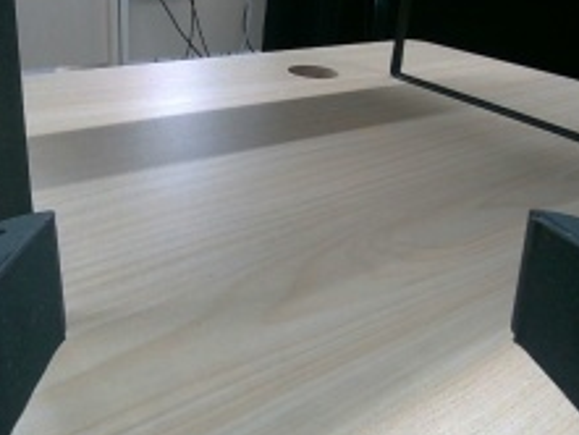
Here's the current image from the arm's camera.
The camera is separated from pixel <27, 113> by 33.9 cm.
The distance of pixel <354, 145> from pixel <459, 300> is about 15.2 cm.
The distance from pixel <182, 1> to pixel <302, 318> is 152.2 cm.
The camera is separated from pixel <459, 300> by 21.6 cm.
